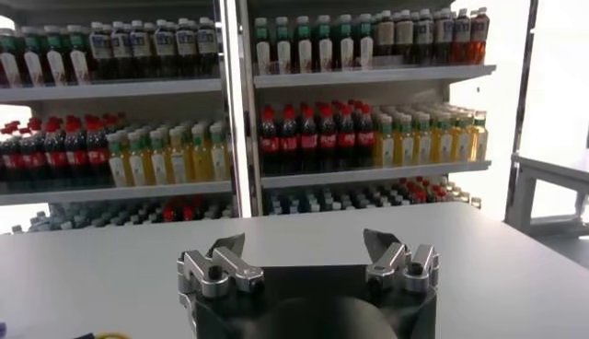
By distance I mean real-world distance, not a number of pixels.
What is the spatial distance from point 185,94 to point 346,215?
107.4 centimetres

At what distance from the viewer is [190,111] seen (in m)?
1.38

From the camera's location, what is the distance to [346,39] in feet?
3.50

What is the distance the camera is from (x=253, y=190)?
1051 millimetres

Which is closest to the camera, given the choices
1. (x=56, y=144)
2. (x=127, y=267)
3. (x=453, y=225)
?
(x=127, y=267)

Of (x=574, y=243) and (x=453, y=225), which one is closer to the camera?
(x=453, y=225)

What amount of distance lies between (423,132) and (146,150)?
1.02 meters

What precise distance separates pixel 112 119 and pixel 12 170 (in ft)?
1.20

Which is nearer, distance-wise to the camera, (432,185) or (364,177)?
(364,177)

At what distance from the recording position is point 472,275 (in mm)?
383

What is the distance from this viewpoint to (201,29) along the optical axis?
3.436ft

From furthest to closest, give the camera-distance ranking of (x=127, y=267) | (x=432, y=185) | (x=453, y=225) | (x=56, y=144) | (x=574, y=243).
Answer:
(x=574, y=243) → (x=432, y=185) → (x=56, y=144) → (x=453, y=225) → (x=127, y=267)

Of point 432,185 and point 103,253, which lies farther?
point 432,185

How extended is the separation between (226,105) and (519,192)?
100.7 cm

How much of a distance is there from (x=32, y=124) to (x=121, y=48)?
49.6cm

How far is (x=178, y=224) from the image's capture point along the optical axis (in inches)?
22.86

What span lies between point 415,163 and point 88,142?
1185 mm

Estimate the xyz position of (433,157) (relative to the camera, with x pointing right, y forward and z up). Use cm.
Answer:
(51.4, 116.0, 6.2)

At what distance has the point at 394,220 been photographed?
550mm

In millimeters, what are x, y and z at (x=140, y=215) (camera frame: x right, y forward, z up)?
(-645, 1241, -171)

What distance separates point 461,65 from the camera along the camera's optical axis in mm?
1087

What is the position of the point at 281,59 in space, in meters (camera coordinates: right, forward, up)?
(-0.060, 1.078, 0.402)

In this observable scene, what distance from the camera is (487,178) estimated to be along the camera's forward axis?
153.2 cm
